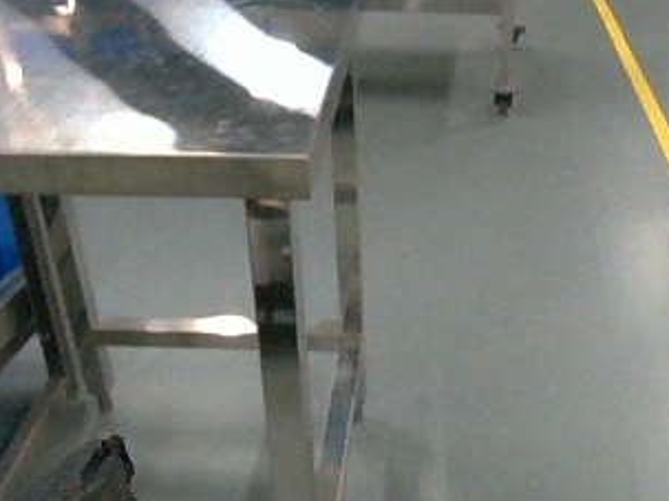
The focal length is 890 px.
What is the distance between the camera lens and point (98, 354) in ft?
5.223

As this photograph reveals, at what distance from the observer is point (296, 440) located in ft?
2.829

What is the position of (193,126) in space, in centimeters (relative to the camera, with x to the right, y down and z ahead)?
(-11.9, -10.5, 76.8)

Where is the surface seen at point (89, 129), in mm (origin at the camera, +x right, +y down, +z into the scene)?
(-207, -103, 770)

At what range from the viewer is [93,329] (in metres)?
1.546

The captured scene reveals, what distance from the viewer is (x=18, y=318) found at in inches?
60.28

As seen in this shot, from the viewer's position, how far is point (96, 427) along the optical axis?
1.620 metres

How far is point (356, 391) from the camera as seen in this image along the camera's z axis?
146.9cm

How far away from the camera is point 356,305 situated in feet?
4.804

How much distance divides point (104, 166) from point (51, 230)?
770mm

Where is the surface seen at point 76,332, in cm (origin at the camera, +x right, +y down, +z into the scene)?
(-43.9, 14.1, 154.6)

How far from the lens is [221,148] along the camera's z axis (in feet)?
2.362

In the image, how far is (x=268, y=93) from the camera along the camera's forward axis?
838 millimetres
